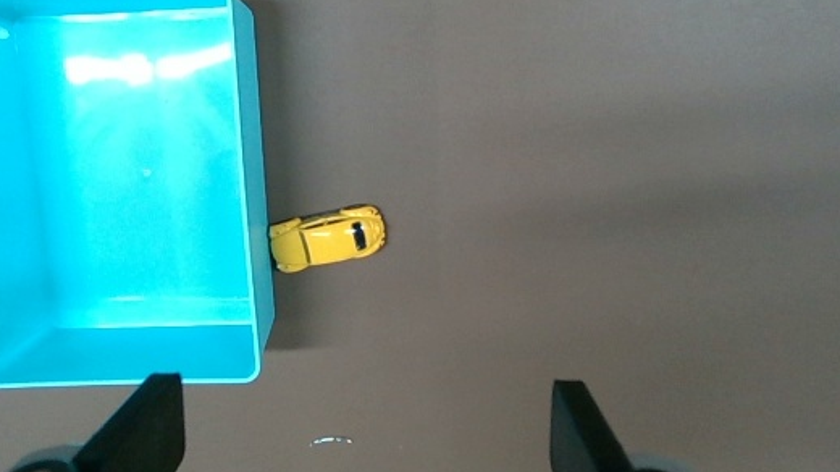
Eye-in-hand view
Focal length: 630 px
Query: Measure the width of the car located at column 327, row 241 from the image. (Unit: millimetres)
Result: 46
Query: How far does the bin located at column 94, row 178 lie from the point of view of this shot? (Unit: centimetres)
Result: 58.7
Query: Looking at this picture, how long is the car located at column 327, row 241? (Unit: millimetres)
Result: 107
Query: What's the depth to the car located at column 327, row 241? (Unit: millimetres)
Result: 563
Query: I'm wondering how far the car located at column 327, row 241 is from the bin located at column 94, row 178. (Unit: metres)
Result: 0.231
